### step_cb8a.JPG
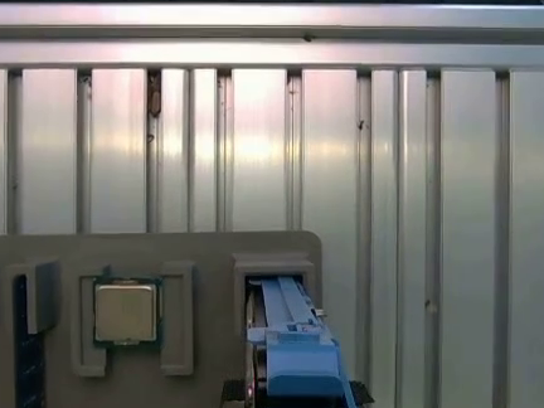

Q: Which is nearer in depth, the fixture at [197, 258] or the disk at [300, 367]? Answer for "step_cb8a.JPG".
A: the disk
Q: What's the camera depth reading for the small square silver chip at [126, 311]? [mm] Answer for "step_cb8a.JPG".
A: about 261 millimeters
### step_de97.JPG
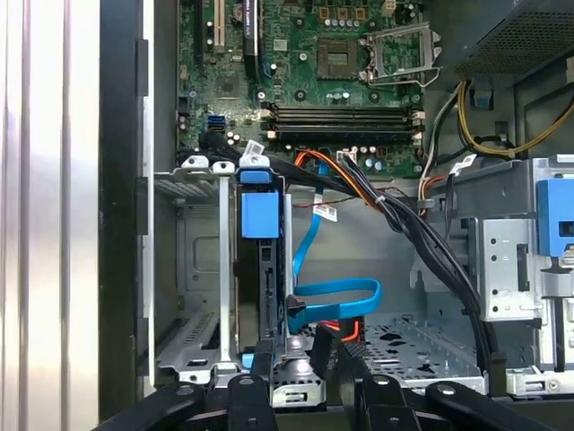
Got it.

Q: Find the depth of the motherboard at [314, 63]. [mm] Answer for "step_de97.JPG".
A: about 355 millimeters
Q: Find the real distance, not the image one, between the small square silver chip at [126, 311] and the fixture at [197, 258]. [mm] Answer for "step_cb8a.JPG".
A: about 46 millimeters
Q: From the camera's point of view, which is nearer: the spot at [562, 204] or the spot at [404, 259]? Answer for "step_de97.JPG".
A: the spot at [562, 204]
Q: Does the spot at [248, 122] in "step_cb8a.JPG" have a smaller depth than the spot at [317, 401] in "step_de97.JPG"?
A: no
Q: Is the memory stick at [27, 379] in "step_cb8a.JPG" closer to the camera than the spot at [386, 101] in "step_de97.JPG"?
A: yes
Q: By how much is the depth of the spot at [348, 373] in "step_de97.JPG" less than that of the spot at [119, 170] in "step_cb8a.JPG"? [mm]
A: 147 millimeters
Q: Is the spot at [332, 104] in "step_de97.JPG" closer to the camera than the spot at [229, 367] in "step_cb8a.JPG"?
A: no
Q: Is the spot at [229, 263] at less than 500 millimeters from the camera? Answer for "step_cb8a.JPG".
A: yes
